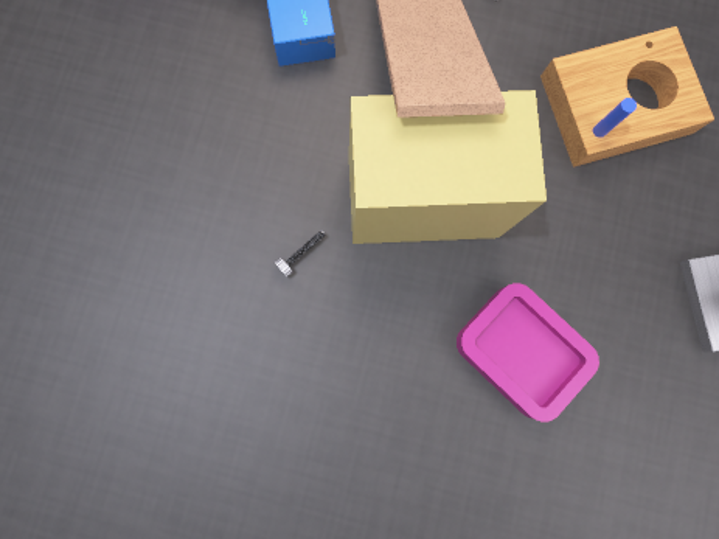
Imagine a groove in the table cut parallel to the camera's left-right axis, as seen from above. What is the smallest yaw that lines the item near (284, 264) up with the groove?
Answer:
About 42 degrees.
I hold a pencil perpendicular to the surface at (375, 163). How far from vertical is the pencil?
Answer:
About 0 degrees.
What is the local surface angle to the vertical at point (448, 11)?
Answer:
About 56 degrees.
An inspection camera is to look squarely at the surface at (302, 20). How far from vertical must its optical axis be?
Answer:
About 0 degrees.
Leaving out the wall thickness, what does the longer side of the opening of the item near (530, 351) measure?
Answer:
About 0.066 metres.
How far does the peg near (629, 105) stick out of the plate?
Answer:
About 0.042 metres.
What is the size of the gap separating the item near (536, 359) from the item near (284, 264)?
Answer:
About 0.119 metres.
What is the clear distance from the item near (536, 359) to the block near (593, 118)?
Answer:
About 0.104 metres.
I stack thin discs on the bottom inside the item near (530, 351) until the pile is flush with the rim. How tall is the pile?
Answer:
About 0.010 metres.
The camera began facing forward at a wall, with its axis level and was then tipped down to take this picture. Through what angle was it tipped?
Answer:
About 81 degrees.
